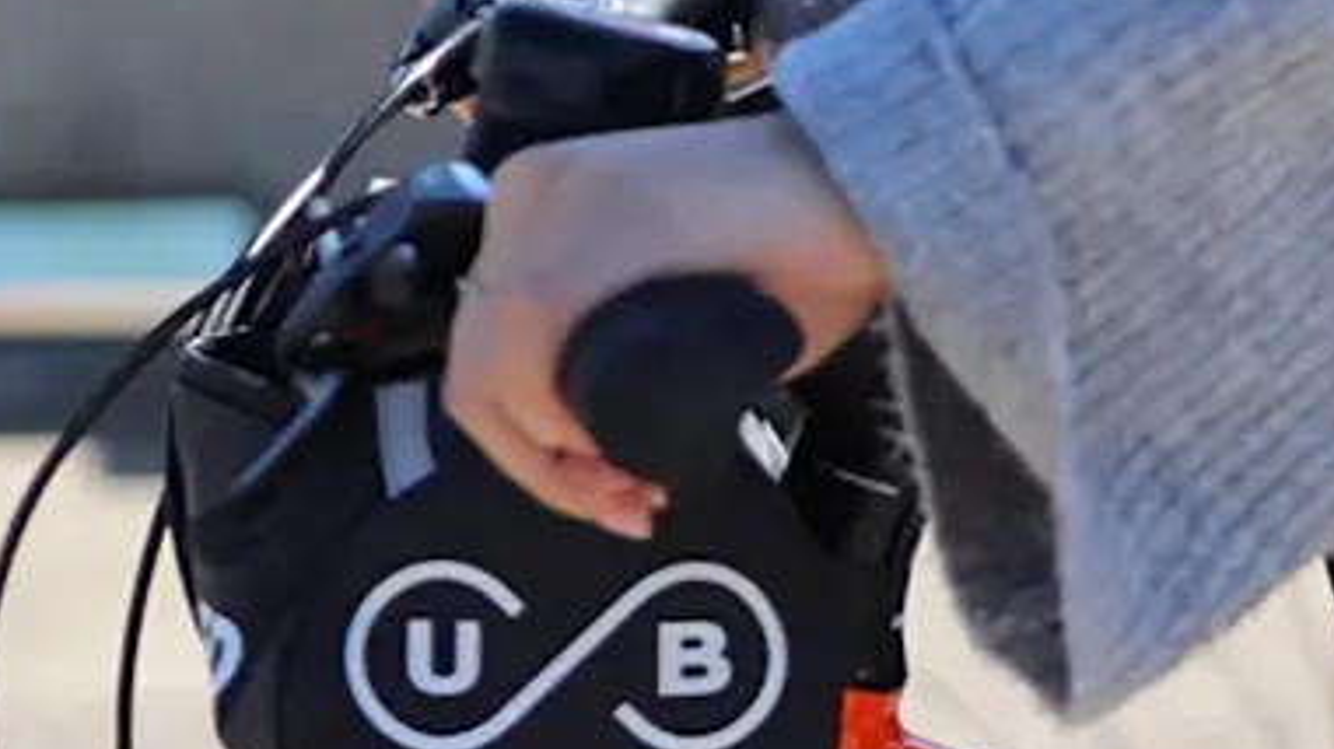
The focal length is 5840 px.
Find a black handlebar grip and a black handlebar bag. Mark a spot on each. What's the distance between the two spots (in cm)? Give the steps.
Black handlebar grip: at (677, 372), depth ≈ 106.9 cm
Black handlebar bag: at (505, 677), depth ≈ 113.3 cm
Difference across the image ≈ 6.6 cm
Depth difference = 113.3 - 106.9 = 6.4 cm
Distance = sqrt(difference across the image^2 + depth difference^2) = sqrt(6.6^2 + 6.4^2) = 9.2 cm
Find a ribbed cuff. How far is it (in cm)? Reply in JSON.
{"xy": [957, 306], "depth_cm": 106.1}
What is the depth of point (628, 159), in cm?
109.1
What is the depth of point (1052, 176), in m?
1.053
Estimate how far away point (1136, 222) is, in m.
1.058
